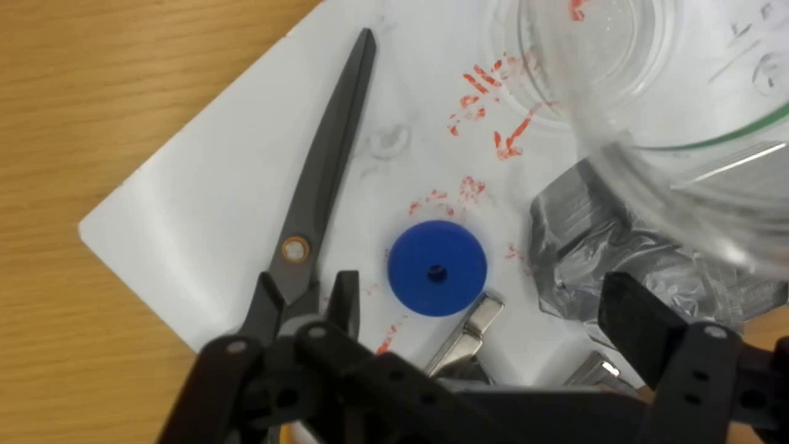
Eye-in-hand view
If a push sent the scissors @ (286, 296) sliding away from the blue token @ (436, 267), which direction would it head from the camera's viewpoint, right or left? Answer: Left
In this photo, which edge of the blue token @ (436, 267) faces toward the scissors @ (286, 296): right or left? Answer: Left
